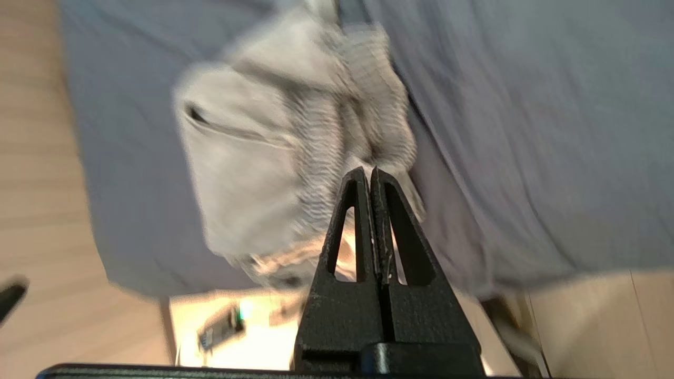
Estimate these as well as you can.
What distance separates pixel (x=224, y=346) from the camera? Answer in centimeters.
Roughly 127 cm from the viewpoint.
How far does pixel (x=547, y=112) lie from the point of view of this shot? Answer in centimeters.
It's 28 cm away.
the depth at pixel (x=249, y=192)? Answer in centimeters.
37 cm from the camera.
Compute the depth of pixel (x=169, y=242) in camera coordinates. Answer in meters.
0.53 m or so.
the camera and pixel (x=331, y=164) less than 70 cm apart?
Yes
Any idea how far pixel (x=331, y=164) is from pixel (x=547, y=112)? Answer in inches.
It comes to 7 in.
